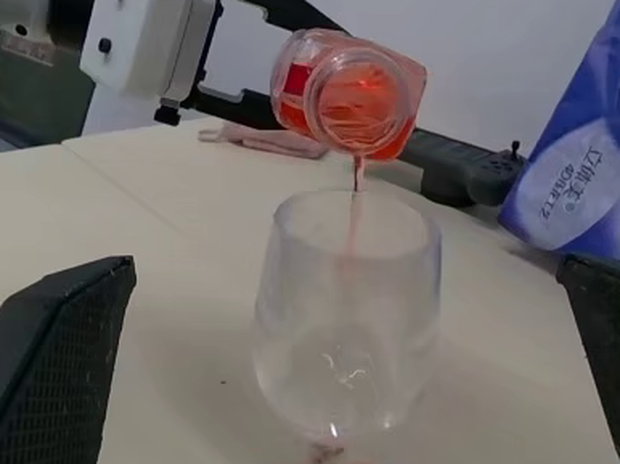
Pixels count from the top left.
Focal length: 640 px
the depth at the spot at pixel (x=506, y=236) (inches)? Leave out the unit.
26
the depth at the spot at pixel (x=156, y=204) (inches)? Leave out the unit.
25
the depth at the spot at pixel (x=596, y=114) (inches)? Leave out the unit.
22
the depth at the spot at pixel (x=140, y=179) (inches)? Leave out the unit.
28
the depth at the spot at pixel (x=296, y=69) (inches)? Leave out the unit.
10
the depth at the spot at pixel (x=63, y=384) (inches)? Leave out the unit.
3
